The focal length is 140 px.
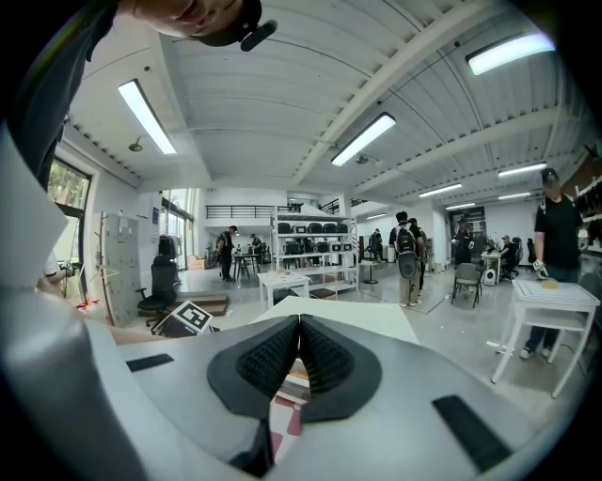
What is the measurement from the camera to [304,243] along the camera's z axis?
3126mm

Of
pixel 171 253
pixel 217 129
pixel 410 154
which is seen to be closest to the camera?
pixel 217 129

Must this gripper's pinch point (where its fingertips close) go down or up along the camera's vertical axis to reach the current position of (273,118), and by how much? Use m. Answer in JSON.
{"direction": "up", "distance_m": 1.759}

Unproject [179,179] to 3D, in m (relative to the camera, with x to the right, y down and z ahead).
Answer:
(-2.661, -1.417, 2.363)

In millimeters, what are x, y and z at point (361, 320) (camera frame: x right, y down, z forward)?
(168, 213, 349)

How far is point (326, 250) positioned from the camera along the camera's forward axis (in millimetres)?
3195

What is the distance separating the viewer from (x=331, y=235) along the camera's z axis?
3179 millimetres

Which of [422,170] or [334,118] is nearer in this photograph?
[334,118]

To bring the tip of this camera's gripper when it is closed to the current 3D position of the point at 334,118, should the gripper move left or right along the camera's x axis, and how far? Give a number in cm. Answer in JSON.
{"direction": "right", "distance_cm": 46.5}

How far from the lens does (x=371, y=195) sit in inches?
164.58

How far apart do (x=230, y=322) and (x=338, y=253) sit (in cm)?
257.6

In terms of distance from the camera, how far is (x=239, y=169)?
2720 mm

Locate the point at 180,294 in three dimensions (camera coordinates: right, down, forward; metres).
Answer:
(-2.512, 1.039, 2.322)

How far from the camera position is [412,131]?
5.013ft

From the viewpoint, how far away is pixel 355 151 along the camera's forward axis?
177.3cm

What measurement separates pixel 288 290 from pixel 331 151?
2.626 metres

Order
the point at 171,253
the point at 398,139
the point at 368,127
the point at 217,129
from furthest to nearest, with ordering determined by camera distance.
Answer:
the point at 171,253 → the point at 398,139 → the point at 217,129 → the point at 368,127

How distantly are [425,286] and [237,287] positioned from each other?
495.9 cm

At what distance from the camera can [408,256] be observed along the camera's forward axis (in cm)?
213.8

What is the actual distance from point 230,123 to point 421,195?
4.783 metres

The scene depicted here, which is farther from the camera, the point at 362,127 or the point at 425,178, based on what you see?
the point at 425,178

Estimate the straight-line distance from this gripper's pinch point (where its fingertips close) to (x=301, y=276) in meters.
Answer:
1.943

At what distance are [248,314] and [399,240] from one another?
3.004 metres

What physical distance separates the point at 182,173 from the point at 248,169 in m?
1.435

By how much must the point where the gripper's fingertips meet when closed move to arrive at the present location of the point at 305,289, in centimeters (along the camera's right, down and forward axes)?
(6.3, 56.0, 175.8)

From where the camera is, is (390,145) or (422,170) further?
(422,170)

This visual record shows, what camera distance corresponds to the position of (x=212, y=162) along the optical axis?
2260 mm
